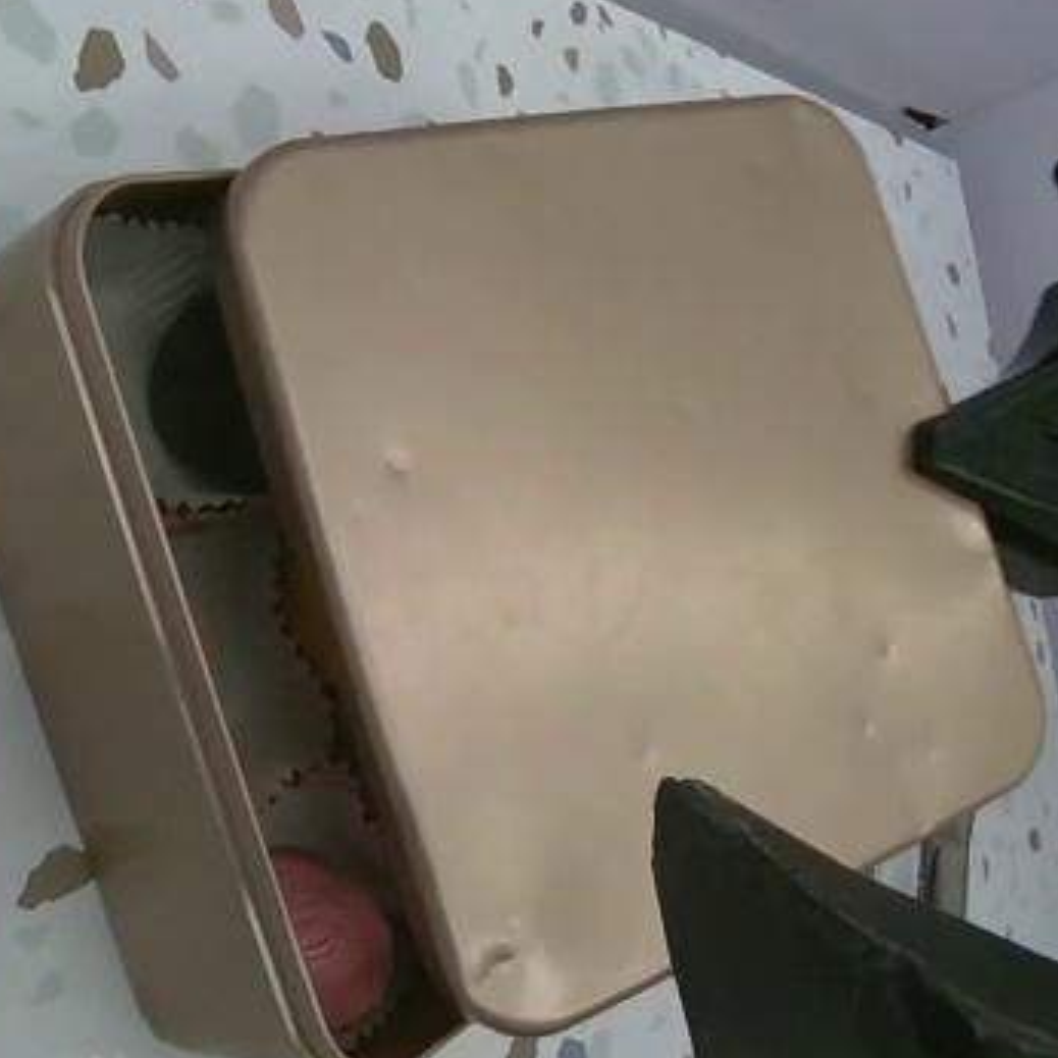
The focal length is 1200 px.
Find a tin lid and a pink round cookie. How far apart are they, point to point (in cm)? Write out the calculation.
Tin lid: at (588, 368), depth ≈ 24.9 cm
Pink round cookie: at (344, 940), depth ≈ 26.3 cm
Offset in the image plane ≈ 13.4 cm
Depth offset = 26.3 - 24.9 = 1.4 cm
Straight-line distance = √(offset in the image plane² + depth offset²) = √(13.4² + 1.4²) = 13.5 cm
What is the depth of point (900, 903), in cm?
10.0
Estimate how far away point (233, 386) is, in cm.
27.0
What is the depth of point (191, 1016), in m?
0.249
